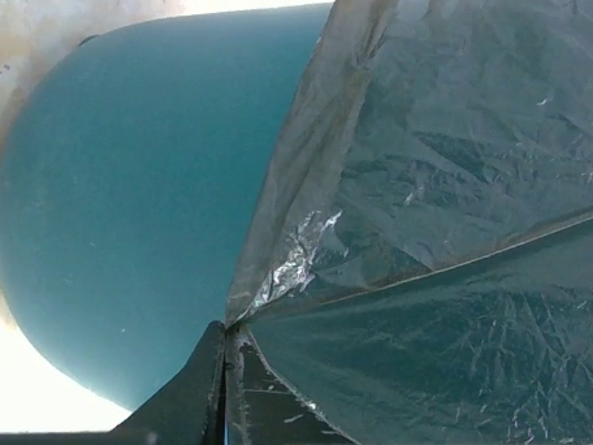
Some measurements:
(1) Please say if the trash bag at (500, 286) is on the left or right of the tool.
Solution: right
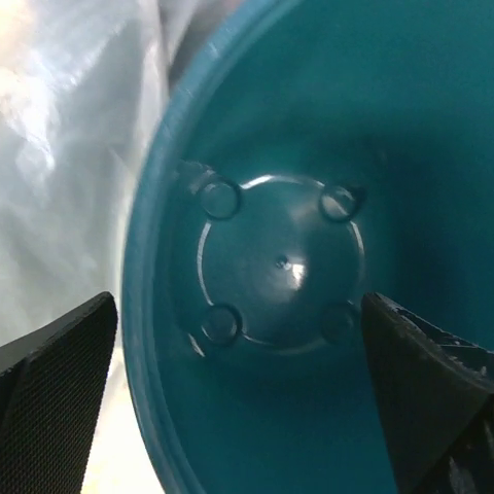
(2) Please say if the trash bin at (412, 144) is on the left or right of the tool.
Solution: right
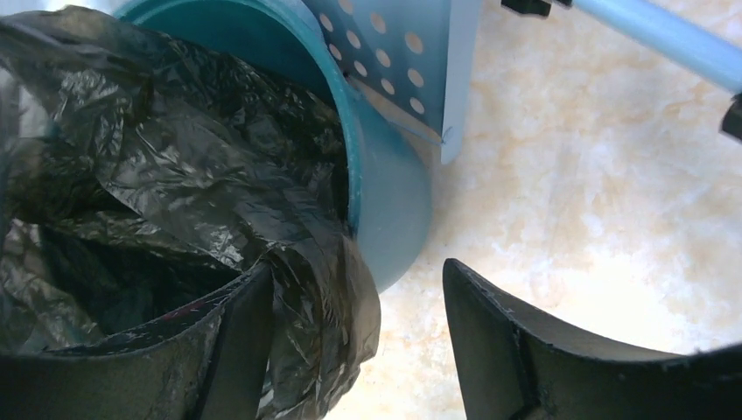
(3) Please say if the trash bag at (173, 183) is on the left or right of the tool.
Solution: left
